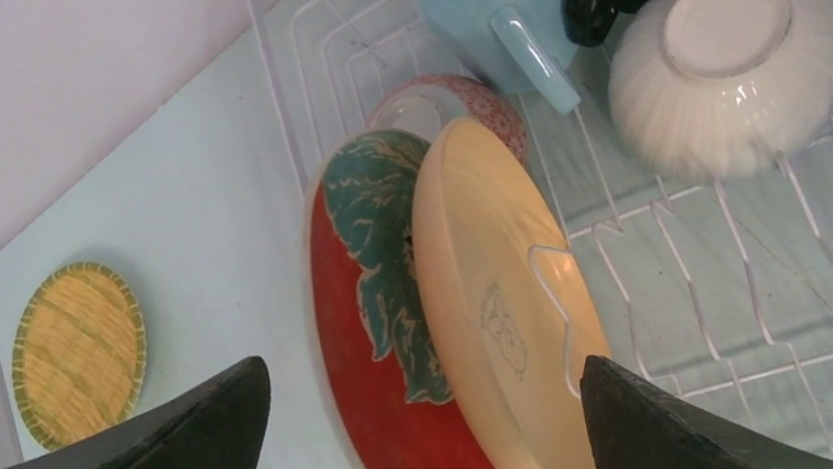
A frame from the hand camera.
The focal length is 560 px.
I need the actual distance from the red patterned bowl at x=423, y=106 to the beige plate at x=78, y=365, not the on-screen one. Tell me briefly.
Around 42.6 cm, point to point.
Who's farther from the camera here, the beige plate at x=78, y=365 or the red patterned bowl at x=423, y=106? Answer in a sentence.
I think the beige plate.
